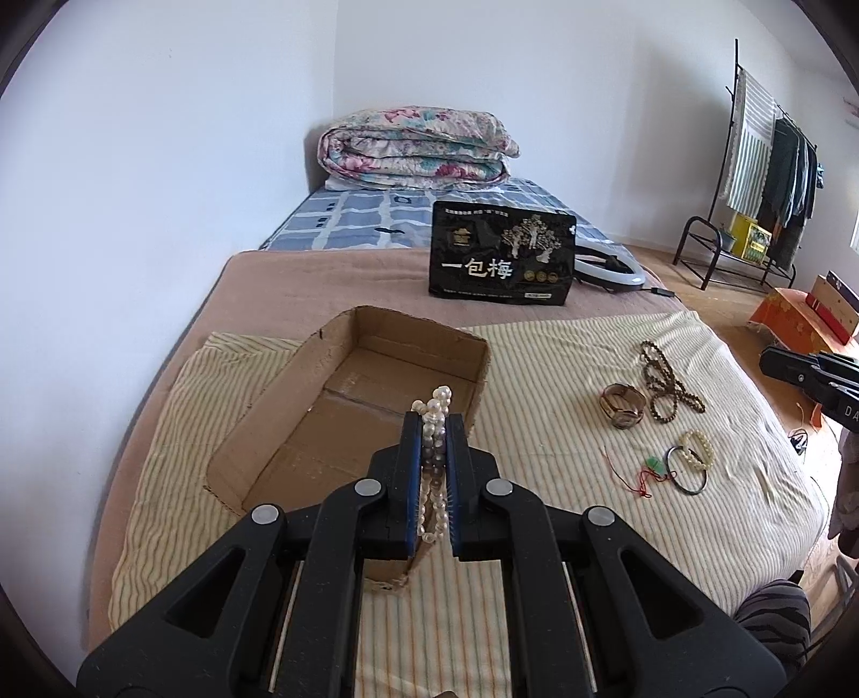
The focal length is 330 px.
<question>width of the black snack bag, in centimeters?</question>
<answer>15.2 centimetres</answer>
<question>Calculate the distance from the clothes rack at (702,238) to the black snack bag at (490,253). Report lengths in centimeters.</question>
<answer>204.0 centimetres</answer>
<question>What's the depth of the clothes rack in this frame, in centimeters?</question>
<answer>154.1 centimetres</answer>
